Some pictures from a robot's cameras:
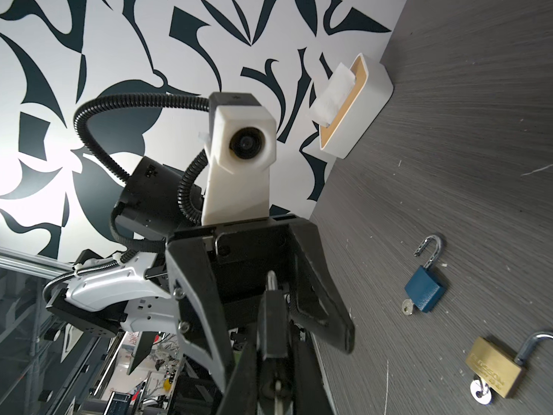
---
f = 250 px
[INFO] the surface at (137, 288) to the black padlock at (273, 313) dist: 30 cm
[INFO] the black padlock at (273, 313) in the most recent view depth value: 9 cm
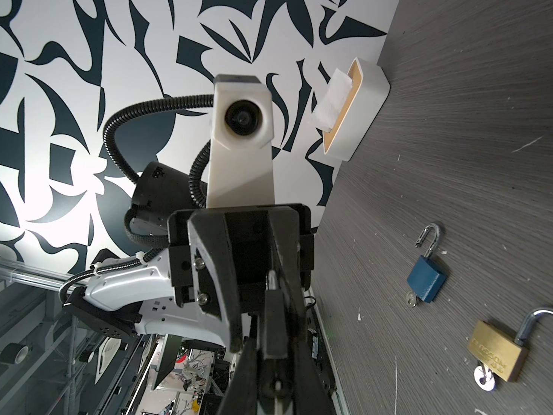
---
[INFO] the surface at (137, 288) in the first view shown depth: 33 cm
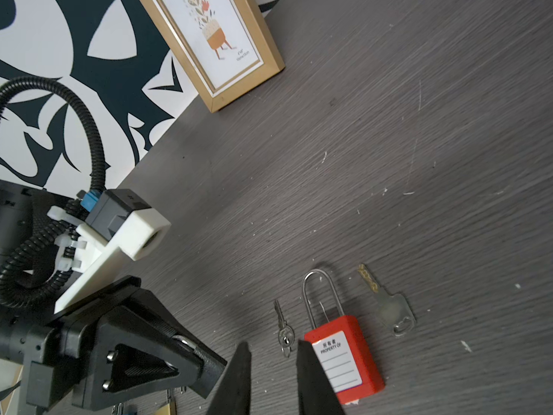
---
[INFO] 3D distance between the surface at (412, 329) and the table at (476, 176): 10 cm
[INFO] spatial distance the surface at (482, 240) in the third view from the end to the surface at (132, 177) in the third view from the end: 33 cm
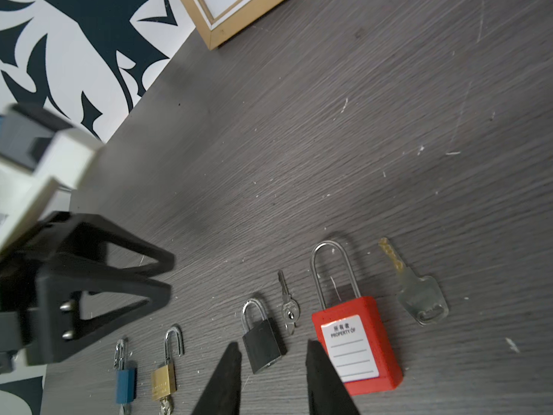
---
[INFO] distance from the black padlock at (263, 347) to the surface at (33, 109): 21 cm
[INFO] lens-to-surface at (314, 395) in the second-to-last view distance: 7 cm
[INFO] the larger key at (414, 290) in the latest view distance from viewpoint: 15 cm
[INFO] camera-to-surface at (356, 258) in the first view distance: 44 cm
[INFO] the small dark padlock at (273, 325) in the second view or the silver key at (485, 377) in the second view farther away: the silver key
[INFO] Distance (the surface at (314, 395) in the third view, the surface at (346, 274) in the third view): 15 cm
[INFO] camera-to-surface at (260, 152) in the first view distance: 16 cm
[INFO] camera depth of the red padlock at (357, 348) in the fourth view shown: 15 cm
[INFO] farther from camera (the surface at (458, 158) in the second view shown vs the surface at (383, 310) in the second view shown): the surface at (383, 310) in the second view shown
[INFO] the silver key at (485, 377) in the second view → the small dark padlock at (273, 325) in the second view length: 22 cm
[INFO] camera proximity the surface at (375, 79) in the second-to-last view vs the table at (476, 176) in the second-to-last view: the table at (476, 176) in the second-to-last view
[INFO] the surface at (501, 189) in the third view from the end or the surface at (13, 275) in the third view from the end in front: the surface at (501, 189) in the third view from the end
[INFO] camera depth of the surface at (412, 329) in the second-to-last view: 17 cm
